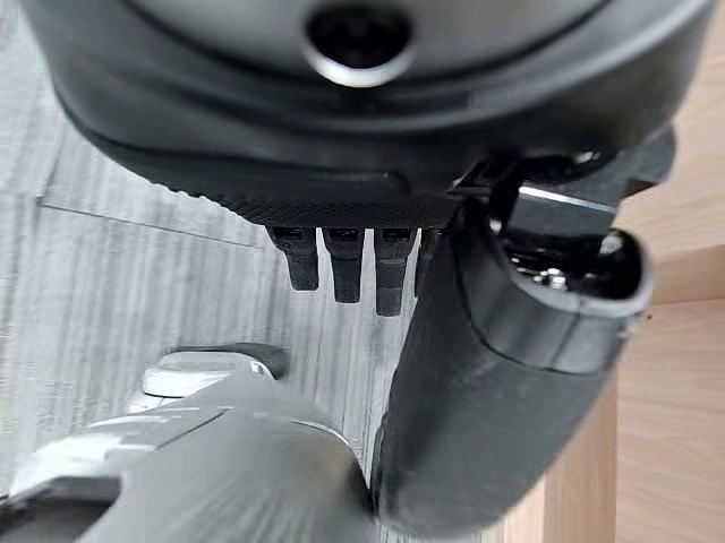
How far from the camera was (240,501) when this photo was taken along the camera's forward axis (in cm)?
7.3

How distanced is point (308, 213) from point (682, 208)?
26.0 centimetres

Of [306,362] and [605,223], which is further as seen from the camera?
[306,362]

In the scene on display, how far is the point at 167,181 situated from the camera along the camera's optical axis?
60mm

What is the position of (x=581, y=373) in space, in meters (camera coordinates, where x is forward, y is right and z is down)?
(0.056, 0.033, 0.015)

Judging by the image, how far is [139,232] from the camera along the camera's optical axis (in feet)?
1.81

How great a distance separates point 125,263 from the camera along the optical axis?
0.54m

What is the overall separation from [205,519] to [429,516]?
0.05m

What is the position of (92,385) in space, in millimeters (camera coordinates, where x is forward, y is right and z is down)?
(517, -431, 151)

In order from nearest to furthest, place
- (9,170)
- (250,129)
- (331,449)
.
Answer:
(250,129) → (331,449) → (9,170)

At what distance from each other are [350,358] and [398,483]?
548 mm

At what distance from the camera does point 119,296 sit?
1.762 feet

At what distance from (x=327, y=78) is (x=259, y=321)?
1.978ft

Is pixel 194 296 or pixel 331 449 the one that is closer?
pixel 331 449

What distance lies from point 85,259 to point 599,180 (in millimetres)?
680

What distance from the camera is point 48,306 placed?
0.51 meters

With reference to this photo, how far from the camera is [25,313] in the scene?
0.50 meters

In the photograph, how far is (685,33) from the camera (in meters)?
0.04

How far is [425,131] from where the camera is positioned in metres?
0.05

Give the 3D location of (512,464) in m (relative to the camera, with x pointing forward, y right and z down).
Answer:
(0.072, 0.028, 0.038)

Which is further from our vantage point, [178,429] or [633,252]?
[178,429]

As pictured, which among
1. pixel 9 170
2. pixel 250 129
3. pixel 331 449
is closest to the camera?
pixel 250 129

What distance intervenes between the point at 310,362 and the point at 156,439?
527 mm
